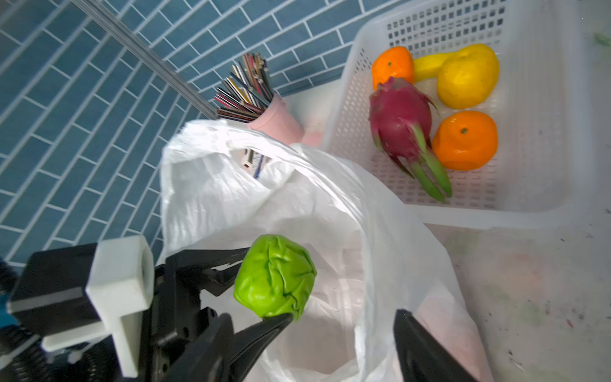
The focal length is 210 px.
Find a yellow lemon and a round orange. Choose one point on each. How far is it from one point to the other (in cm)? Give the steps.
Yellow lemon: at (467, 77), depth ≈ 29.2 cm
Round orange: at (465, 141), depth ≈ 27.7 cm
Gap across the image ≈ 8.6 cm
Depth gap = 29.2 - 27.7 = 1.5 cm
Straight-line distance = √(gap across the image² + depth gap²) = √(8.6² + 1.5²) = 8.7 cm
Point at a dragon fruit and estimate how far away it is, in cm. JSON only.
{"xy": [399, 110], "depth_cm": 30.0}
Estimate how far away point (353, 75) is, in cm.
37.2
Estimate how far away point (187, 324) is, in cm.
15.4
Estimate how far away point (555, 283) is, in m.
0.23
